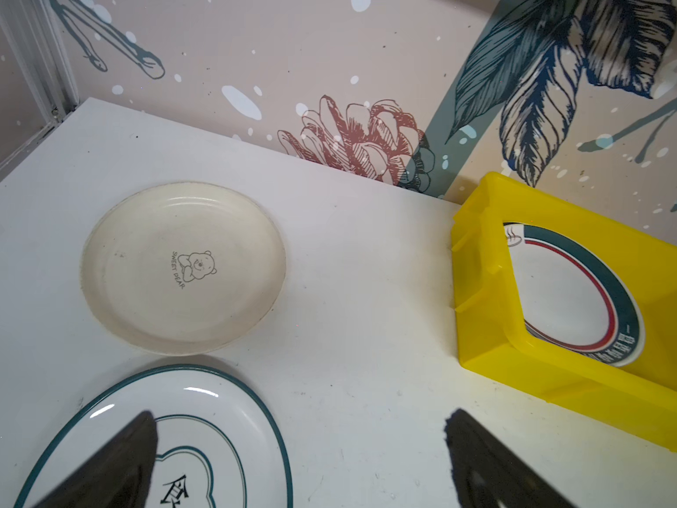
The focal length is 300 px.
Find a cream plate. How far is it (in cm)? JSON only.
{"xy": [184, 252], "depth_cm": 33.6}
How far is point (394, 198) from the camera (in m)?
0.478
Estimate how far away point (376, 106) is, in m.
0.431
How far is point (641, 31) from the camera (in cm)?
34.0
